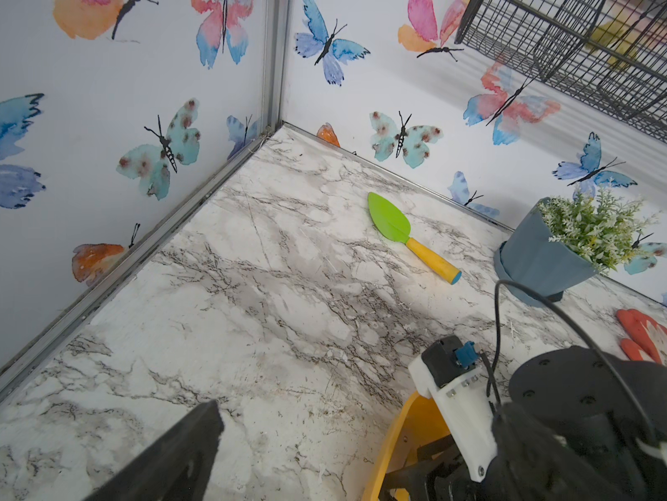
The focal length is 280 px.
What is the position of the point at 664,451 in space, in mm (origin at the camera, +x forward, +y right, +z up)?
(97, 127, -72)

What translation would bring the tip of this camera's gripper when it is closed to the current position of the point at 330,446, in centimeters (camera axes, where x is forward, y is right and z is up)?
(19.2, -0.8, -13.6)

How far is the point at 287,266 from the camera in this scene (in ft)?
1.306

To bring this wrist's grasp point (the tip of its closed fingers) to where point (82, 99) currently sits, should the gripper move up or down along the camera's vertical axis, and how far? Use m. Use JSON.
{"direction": "up", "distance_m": 0.187}

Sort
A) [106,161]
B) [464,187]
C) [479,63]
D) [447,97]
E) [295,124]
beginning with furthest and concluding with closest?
[295,124] > [464,187] > [447,97] > [479,63] > [106,161]

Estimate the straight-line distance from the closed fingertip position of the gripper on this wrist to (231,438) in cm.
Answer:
23.8

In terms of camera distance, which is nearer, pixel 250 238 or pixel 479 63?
pixel 250 238

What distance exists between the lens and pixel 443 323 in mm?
402

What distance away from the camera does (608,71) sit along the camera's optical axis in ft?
1.172

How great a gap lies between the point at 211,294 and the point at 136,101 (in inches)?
8.90

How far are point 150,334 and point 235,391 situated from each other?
10.8 centimetres

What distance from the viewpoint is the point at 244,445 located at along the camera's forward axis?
0.892ft

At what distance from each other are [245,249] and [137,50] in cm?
23.3

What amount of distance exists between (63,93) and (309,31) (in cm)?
39.0

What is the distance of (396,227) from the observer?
19.00 inches

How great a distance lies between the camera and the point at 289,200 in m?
0.475

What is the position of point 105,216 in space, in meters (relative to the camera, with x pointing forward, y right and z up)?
(0.362, -0.276, 0.038)

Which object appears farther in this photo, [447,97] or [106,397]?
[447,97]

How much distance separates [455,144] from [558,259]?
0.907 feet

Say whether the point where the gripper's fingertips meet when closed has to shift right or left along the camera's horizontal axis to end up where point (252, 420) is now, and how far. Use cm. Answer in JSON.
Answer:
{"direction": "left", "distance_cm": 8.7}

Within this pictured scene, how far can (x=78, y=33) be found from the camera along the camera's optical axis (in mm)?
266

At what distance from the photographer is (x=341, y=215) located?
18.98 inches

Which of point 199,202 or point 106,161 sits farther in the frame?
point 199,202

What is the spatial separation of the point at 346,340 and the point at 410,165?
404 mm

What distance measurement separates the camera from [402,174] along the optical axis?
2.040 feet

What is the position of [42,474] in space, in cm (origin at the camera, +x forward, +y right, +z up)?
(23.6, -23.0, -16.6)

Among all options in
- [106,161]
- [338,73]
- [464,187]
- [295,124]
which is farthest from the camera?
[295,124]
